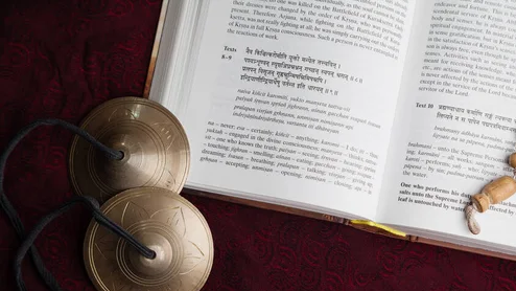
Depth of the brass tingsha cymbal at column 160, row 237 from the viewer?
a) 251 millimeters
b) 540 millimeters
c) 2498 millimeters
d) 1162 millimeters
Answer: b)
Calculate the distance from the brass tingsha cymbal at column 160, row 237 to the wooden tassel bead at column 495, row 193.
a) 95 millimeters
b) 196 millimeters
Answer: b)
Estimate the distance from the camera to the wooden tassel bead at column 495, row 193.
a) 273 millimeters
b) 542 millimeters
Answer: b)
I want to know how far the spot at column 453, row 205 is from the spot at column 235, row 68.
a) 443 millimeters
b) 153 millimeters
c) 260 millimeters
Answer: b)
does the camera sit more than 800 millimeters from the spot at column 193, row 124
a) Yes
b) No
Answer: b)
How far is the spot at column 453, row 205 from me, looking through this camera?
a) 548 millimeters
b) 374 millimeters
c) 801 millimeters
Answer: a)
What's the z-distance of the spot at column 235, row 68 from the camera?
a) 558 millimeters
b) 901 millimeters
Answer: a)
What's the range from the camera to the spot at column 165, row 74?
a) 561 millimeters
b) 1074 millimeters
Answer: a)
